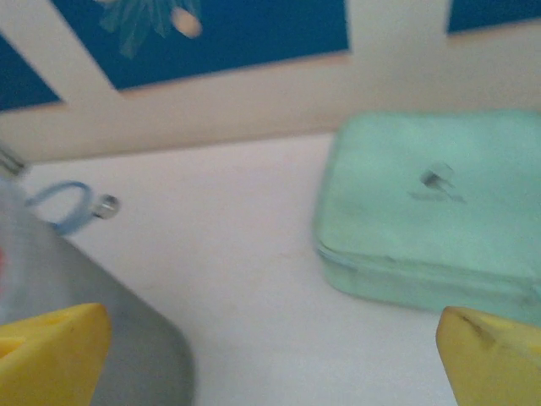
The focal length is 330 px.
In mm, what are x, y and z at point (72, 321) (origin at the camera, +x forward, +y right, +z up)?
(79, -47, -28)

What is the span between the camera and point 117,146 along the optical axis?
728 millimetres

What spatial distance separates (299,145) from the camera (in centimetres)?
57.9

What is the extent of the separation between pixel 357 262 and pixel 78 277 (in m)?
0.25

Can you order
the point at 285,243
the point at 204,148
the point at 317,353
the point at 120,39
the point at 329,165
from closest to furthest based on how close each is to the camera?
the point at 317,353 < the point at 329,165 < the point at 285,243 < the point at 120,39 < the point at 204,148

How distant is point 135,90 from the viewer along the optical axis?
1.955 feet

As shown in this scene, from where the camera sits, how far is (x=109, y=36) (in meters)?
0.52

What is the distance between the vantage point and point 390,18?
43.8cm

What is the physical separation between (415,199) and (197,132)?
0.45 m

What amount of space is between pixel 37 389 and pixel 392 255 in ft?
1.02

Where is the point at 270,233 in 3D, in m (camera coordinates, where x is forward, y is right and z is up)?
(0.489, 0.002, -0.044)

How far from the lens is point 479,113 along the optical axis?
1.315 ft

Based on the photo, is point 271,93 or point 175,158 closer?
point 271,93

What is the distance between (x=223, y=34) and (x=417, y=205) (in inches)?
14.35

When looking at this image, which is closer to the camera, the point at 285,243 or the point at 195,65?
the point at 285,243

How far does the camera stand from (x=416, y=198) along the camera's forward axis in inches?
14.19

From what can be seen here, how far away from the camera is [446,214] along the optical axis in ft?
1.11

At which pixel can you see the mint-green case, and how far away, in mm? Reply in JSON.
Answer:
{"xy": [431, 211], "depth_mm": 346}
